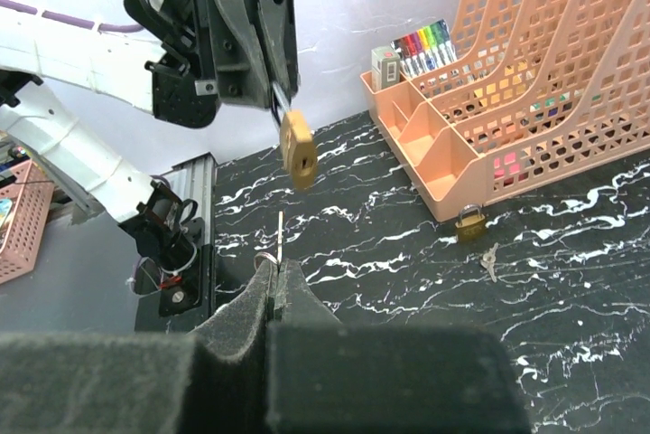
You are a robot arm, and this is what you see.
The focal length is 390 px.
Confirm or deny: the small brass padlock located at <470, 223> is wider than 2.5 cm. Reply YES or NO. YES.
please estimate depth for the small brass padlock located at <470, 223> 19.3 in.
